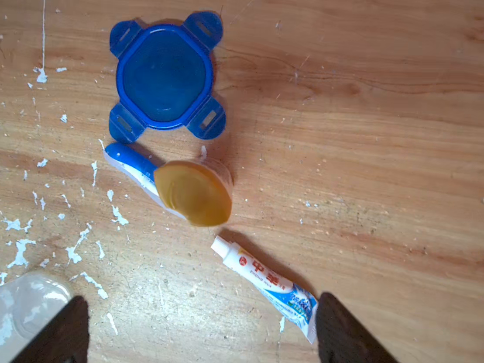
Q: How far left or right of the fingertips is the small tube near (x=266, y=281)? I need it in inches.
A: 1.9 inches to the right
Q: What is the remaining forward travel for the fingers to reach the small tube near (x=266, y=281)? I need it in inches.
A: about 3.8 inches
